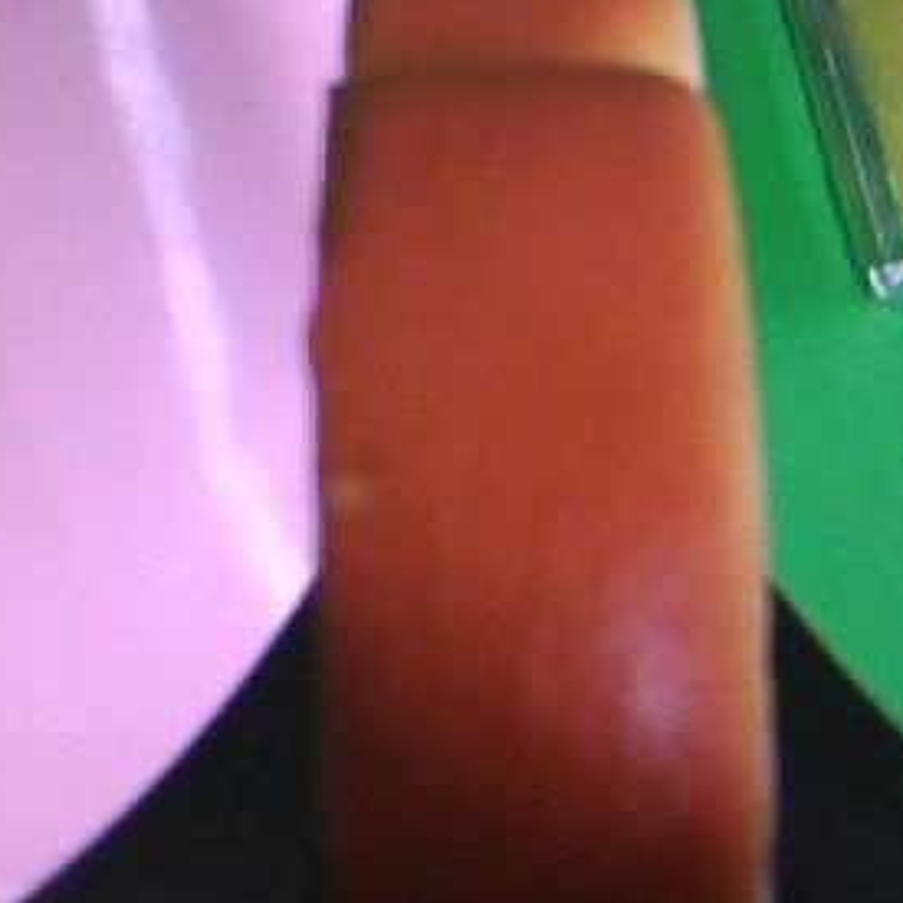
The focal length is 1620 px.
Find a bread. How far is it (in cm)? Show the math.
Location: (543, 474)
Edge pixels: (321, 424), (758, 413)
Span in the image = √((758 - 321)² + (424 - 413)²) = 437 px
Physical span ≈ 1.8 cm
Depth = focal length × physical span / span in the image = 1620 × 1.8 / 437 = 6.7 cm
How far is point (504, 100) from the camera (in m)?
0.070
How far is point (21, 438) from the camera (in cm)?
25.3
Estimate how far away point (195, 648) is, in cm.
26.9
